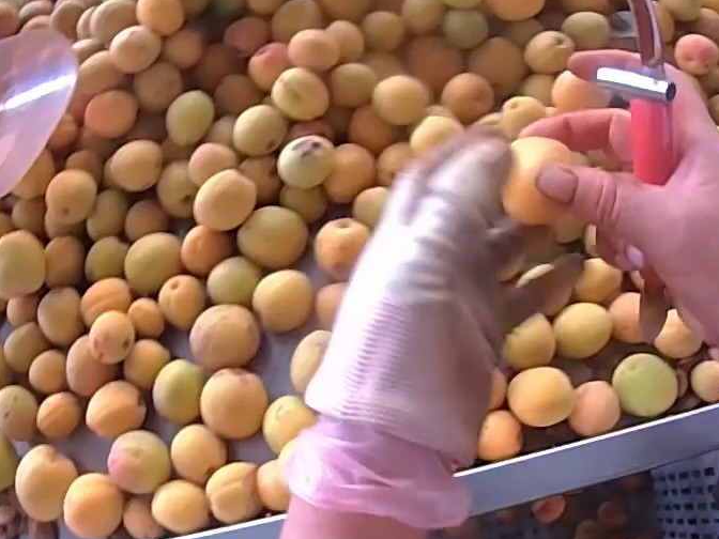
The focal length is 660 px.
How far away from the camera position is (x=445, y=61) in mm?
501

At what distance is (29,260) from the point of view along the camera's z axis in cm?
43.6

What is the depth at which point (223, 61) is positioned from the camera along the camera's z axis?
1.647 ft

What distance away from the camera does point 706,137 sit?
24.7 centimetres

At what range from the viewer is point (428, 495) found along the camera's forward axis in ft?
0.752

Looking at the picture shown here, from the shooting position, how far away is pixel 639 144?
0.252m

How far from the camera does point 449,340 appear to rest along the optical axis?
240 millimetres

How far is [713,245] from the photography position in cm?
23.0
